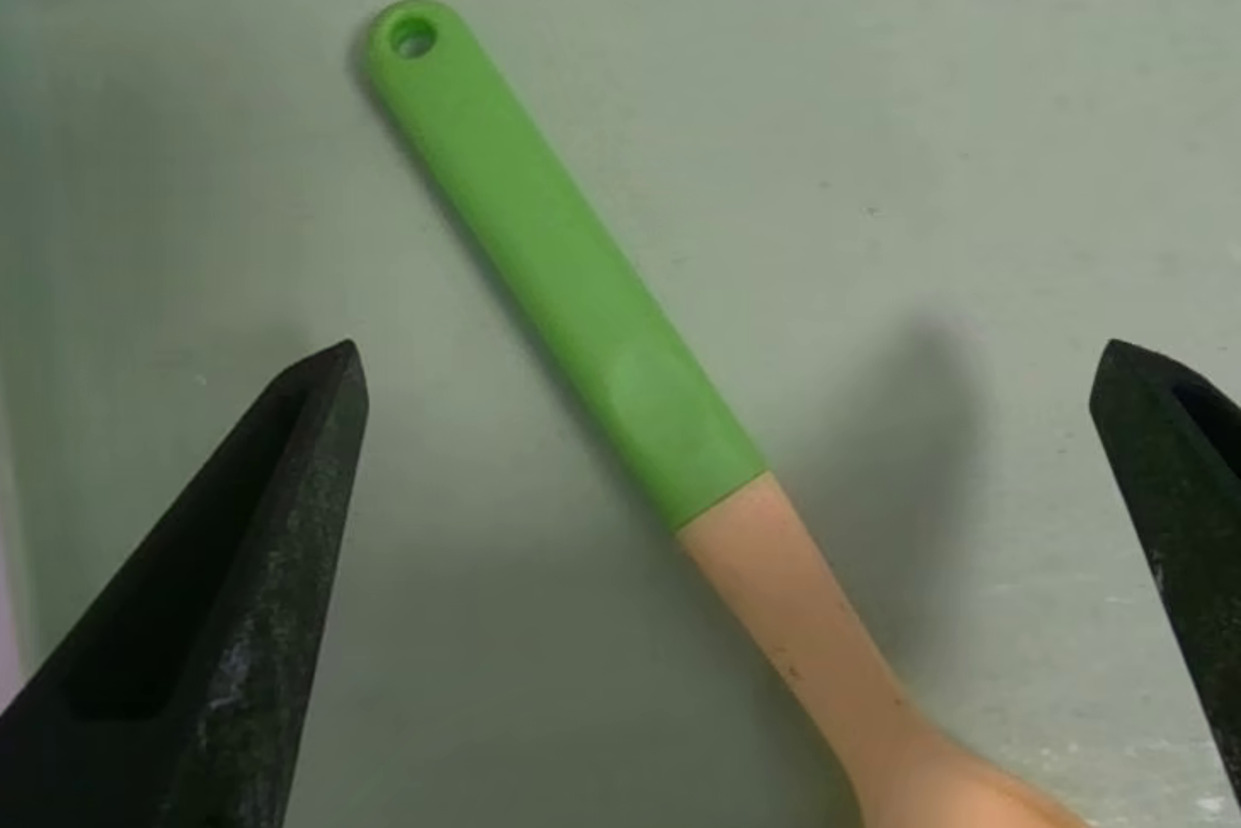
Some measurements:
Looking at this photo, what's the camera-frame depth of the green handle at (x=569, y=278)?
Roughly 14.6 cm.
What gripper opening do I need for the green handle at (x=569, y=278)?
Roughly 1.5 cm.
